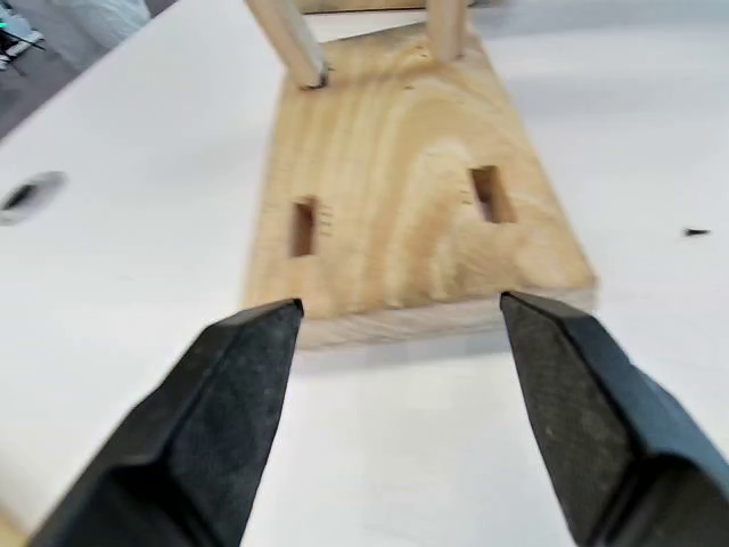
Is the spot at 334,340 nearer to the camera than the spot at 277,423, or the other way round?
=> The spot at 277,423.
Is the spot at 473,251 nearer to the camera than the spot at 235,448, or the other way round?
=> The spot at 235,448.
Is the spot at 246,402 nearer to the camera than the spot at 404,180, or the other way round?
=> The spot at 246,402.
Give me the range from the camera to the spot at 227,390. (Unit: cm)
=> 6.2 centimeters.
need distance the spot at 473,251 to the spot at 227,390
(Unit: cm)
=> 10.5 centimeters.
